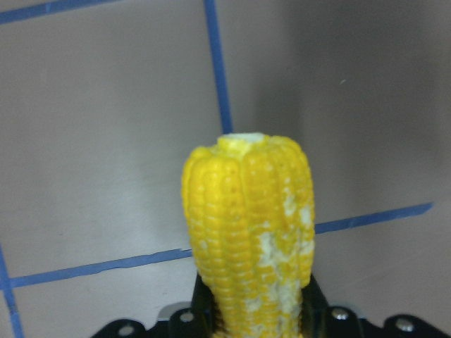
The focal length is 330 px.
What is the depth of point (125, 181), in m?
0.29
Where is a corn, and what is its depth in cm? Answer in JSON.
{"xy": [248, 186], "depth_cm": 14.5}
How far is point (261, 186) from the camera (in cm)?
14.5
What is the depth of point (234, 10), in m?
0.26
